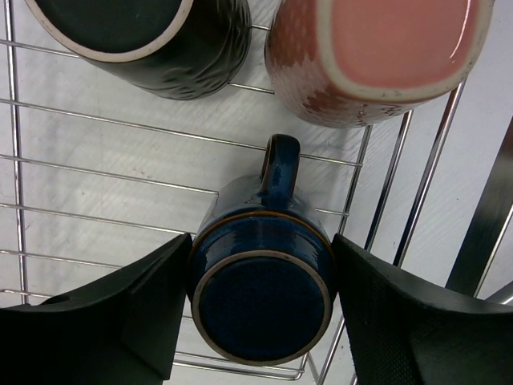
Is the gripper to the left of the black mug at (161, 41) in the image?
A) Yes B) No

B)

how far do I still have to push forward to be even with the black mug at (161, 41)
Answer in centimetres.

0.6cm

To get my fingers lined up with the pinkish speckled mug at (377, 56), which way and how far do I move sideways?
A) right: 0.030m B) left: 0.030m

A)

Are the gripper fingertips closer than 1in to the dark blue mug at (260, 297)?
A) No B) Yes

A)

